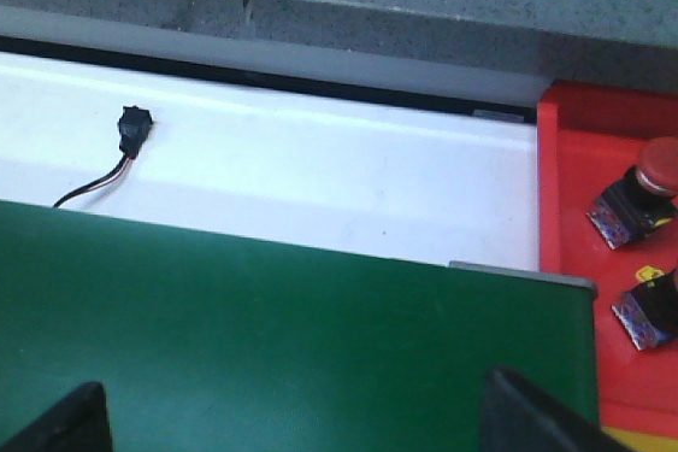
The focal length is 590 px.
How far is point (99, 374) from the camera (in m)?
0.299
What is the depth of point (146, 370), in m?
0.299
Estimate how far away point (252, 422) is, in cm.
28.7
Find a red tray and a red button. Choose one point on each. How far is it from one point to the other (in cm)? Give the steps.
Red tray: pixel (594, 127), depth ≈ 44.4 cm
Red button: pixel (658, 160), depth ≈ 34.8 cm
Gap across the image ≈ 4.2 cm
Depth gap = 44.4 - 34.8 = 9.6 cm
Distance = sqrt(gap across the image^2 + depth gap^2) = sqrt(4.2^2 + 9.6^2) = 10.5 cm
